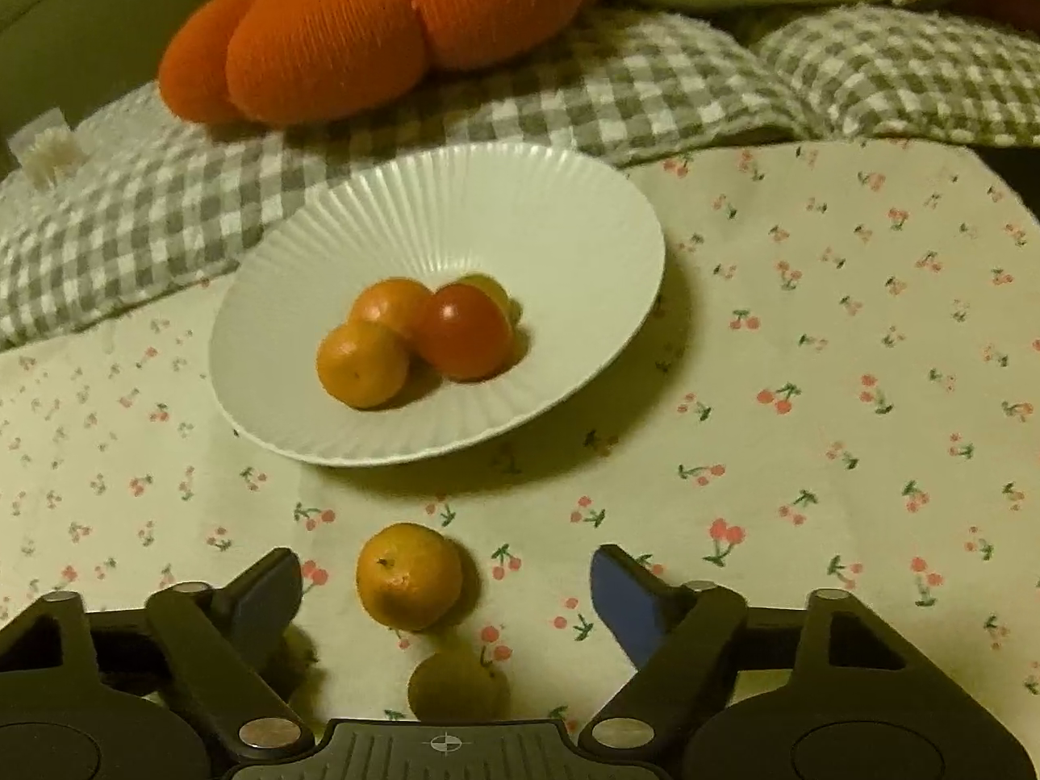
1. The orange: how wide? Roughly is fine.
4 cm or so.
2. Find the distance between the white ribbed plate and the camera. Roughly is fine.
The white ribbed plate sits about 32 cm away.
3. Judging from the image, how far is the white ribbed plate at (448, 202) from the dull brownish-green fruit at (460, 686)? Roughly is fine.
Roughly 25 cm in a straight line.
